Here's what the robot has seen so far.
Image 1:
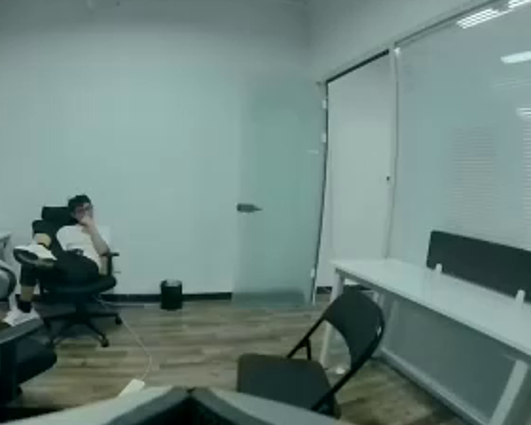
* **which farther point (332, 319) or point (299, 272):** point (299, 272)
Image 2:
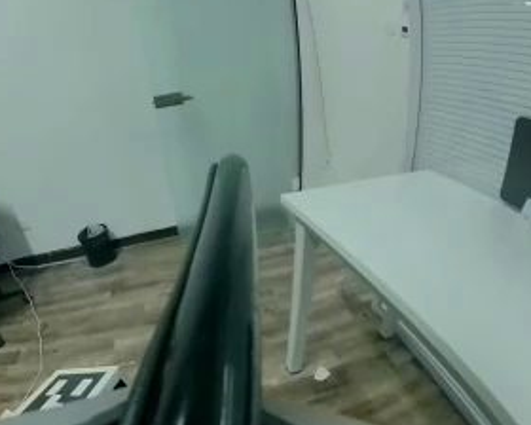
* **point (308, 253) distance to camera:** 2.7 ft
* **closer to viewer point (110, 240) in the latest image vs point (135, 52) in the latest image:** point (135, 52) in the latest image
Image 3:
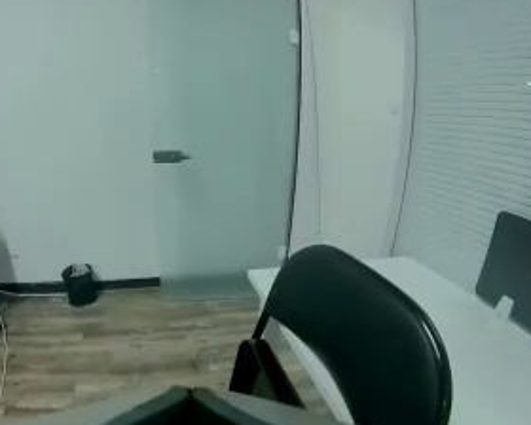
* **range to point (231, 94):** 5.5 ft
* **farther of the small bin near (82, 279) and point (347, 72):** point (347, 72)
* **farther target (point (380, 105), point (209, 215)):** point (380, 105)
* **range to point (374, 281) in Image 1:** 4.9 ft
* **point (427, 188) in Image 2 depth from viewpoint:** 2.8 ft
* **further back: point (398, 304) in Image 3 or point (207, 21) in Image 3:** point (207, 21) in Image 3
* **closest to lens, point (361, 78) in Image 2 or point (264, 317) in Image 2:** point (264, 317) in Image 2
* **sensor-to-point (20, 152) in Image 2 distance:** 4.7 ft
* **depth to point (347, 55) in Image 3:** 6.9 ft
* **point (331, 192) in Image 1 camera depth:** 11.1 ft
